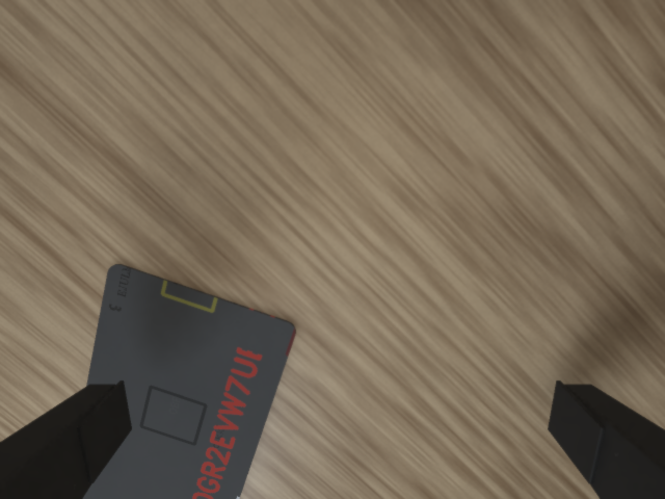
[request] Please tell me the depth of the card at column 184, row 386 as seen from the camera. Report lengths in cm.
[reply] Approx. 10.8 cm
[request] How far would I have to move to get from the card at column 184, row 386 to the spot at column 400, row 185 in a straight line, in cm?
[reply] Approx. 8.3 cm
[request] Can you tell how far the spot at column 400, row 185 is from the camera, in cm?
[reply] Approx. 9.1 cm
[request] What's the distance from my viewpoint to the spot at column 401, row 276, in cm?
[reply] Approx. 9.6 cm
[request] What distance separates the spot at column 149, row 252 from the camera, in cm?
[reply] Approx. 10.0 cm
